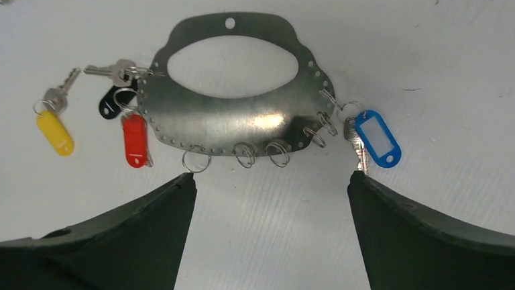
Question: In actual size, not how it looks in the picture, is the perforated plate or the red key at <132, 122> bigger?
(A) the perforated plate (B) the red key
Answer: (A)

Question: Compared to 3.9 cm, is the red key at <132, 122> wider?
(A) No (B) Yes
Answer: (A)

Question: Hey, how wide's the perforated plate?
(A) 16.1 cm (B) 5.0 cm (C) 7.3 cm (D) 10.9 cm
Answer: (D)

